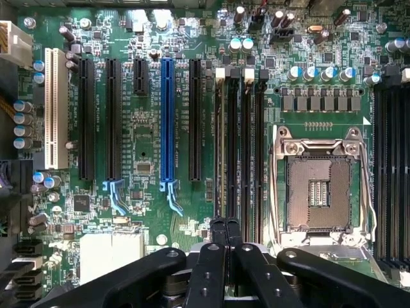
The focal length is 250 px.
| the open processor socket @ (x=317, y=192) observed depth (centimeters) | 19.4 |
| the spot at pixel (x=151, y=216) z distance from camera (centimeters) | 19.4 |
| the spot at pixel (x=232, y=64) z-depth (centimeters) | 19.4 |
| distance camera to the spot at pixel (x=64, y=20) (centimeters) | 19.1 |
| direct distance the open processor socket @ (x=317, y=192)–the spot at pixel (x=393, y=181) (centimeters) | 6.0 |
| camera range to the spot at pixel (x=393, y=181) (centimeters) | 19.4 |
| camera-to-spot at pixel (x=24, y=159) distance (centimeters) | 19.0 |
